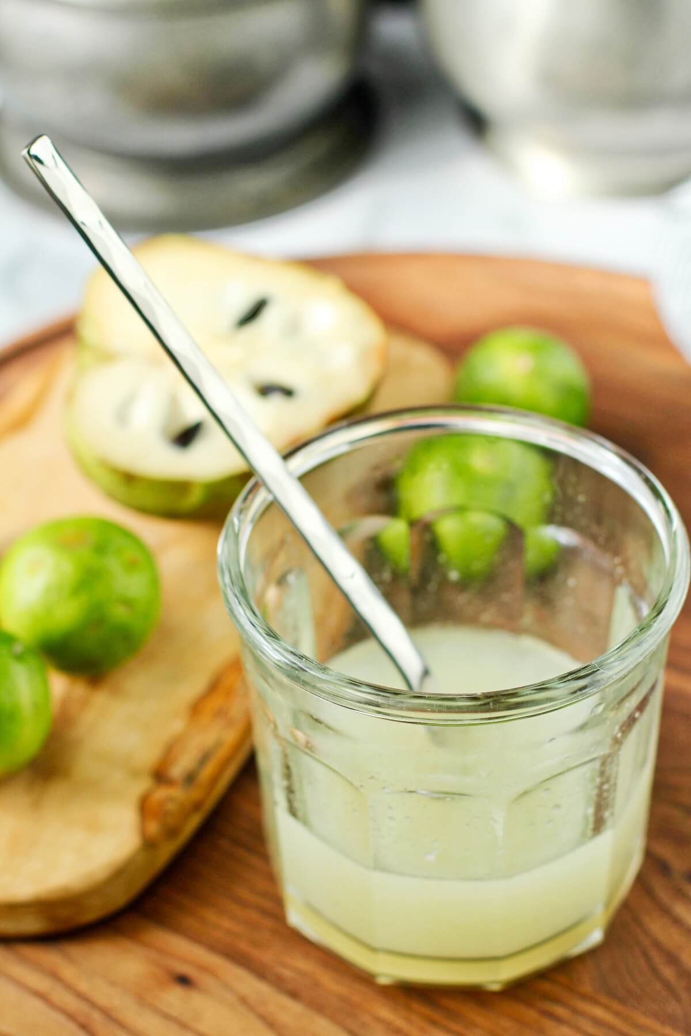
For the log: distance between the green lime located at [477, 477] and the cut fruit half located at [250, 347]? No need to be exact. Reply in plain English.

Approximately 12 centimeters.

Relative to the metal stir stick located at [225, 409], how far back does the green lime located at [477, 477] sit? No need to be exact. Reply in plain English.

I'd say 6 centimeters.

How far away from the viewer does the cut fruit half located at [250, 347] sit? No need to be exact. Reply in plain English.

Estimated at 52 centimeters.

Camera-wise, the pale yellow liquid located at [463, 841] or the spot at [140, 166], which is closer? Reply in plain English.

The pale yellow liquid located at [463, 841] sits closer.

